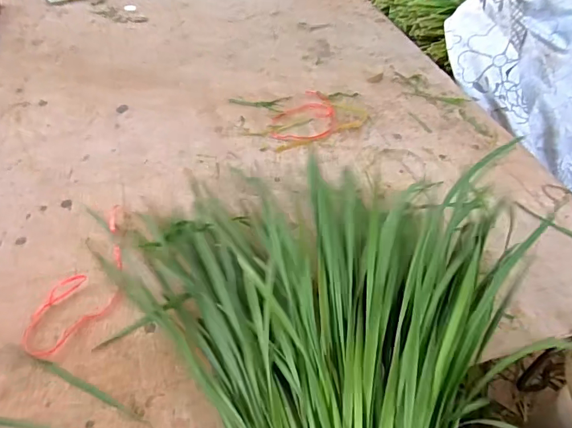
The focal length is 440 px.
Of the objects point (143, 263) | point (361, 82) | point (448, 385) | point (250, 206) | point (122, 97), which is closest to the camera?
point (448, 385)

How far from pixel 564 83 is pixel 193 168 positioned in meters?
0.775

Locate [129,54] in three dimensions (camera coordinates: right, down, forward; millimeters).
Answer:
(-291, -297, 817)

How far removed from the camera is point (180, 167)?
62.0 cm

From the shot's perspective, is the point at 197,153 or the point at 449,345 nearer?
the point at 449,345

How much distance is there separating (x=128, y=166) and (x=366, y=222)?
381 mm

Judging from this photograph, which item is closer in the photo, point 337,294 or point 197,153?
point 337,294

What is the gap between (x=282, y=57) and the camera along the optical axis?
85.3 cm

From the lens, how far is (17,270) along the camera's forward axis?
0.476 m

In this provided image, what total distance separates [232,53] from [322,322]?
654 mm

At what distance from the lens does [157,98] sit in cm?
73.0

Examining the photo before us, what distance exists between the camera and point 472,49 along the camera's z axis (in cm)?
80.4

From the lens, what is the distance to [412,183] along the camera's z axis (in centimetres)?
63.0

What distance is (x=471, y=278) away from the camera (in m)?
0.358

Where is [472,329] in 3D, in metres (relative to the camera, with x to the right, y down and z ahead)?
(0.143, 0.088, 0.337)

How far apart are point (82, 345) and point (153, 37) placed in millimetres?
651

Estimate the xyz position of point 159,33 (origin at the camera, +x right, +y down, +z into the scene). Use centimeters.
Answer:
(-25.1, -36.0, 87.7)

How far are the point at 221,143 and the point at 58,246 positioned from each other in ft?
0.877

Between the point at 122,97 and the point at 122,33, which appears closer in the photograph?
the point at 122,97

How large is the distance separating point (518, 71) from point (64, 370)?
2.807 ft

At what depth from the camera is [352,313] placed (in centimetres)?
34.2

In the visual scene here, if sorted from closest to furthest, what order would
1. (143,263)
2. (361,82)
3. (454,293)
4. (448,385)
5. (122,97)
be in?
(448,385), (454,293), (143,263), (122,97), (361,82)

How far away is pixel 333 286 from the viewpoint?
1.177ft
